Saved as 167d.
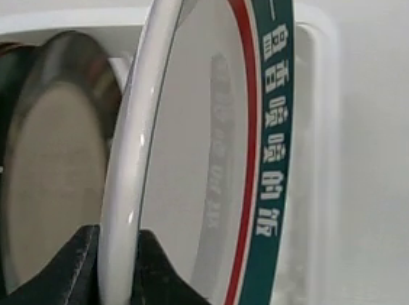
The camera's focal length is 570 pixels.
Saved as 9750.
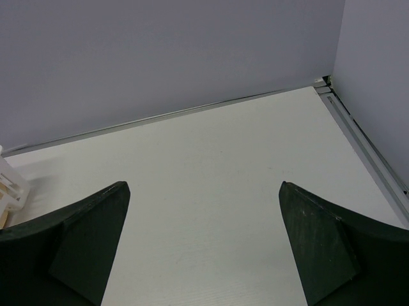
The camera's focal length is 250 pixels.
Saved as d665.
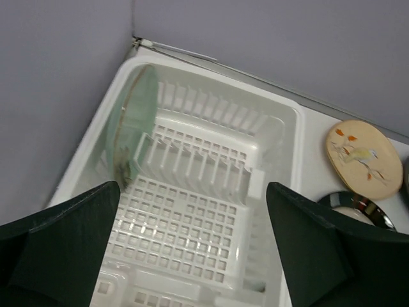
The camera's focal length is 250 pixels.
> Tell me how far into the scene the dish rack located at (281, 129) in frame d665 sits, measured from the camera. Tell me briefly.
Maybe 45.6 cm.
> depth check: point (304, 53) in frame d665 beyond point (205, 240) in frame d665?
yes
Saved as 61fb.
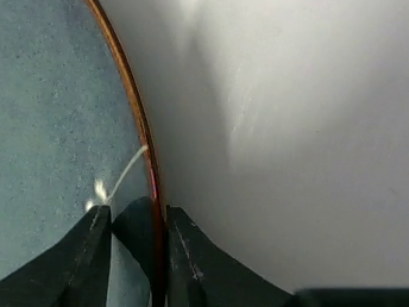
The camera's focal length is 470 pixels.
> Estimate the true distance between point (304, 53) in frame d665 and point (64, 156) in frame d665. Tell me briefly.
53.5 cm or so.
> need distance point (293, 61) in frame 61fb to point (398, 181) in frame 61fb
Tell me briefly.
I'd say 3.9 cm.
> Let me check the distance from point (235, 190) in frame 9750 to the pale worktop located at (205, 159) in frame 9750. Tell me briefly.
Around 11.2 cm.
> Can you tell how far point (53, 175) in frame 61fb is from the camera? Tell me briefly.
It's about 16.7 cm away.
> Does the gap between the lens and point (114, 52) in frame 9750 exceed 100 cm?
no
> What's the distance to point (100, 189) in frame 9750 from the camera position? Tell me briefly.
Close to 60.7 cm.
